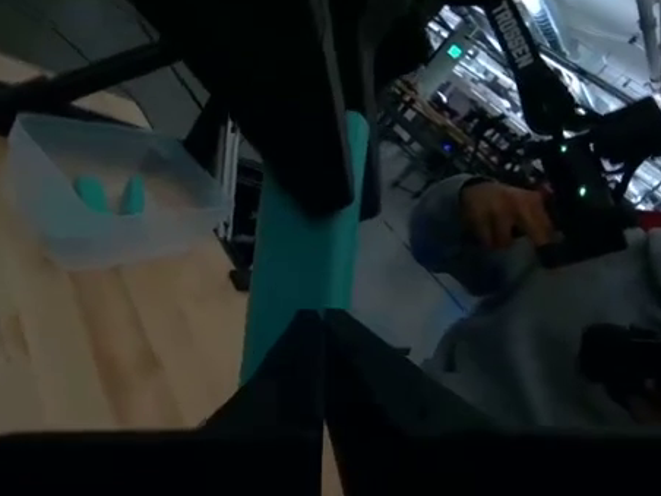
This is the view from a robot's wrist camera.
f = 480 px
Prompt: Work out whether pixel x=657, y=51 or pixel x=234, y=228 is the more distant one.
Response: pixel x=657, y=51

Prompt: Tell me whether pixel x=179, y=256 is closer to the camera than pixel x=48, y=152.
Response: No.

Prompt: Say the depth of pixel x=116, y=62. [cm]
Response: 44.8

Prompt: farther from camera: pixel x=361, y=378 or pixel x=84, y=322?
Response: pixel x=84, y=322

